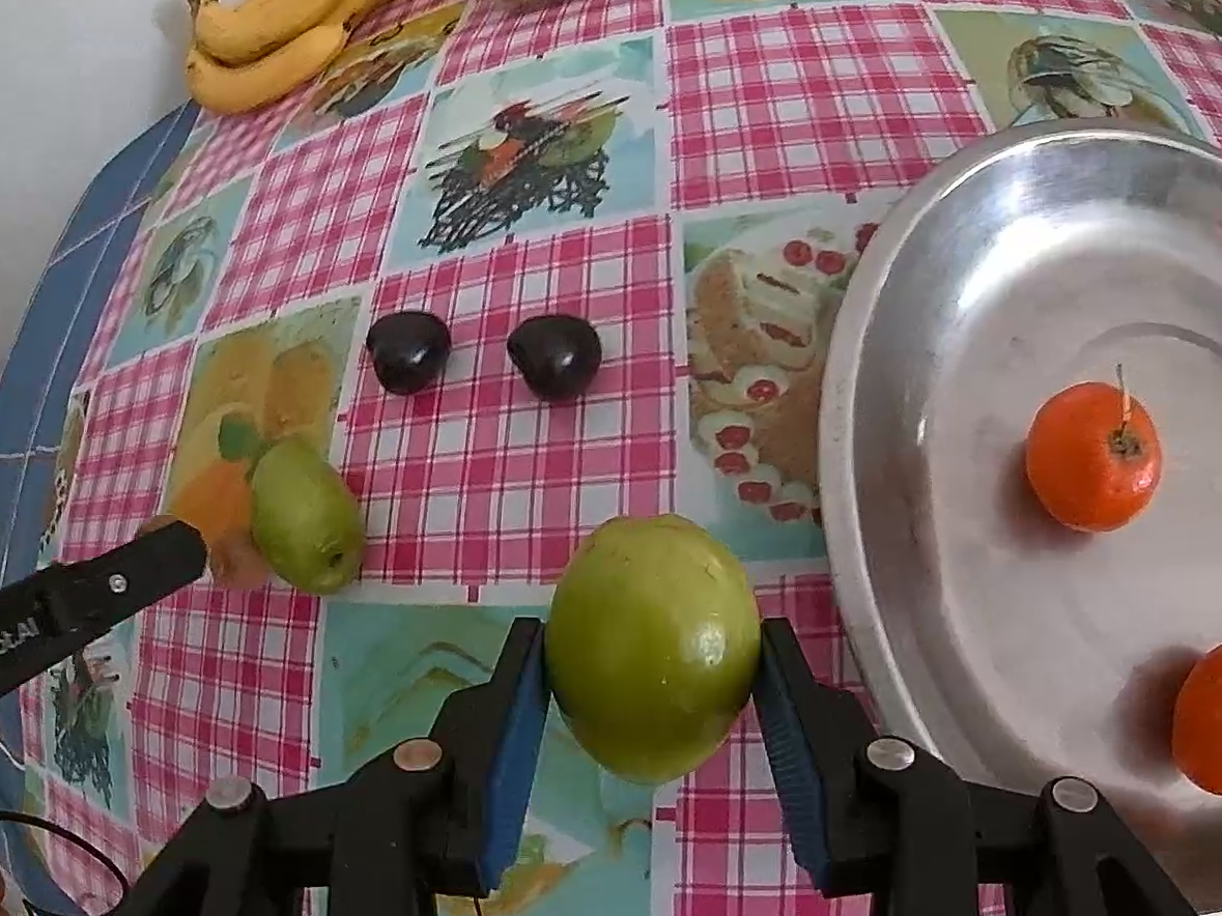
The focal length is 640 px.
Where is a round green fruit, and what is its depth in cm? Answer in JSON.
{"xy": [653, 642], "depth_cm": 9.7}
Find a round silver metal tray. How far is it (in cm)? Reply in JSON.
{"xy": [916, 340], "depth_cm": 15.4}
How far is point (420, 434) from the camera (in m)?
0.202
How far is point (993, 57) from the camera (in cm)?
19.4
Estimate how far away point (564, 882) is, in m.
0.143
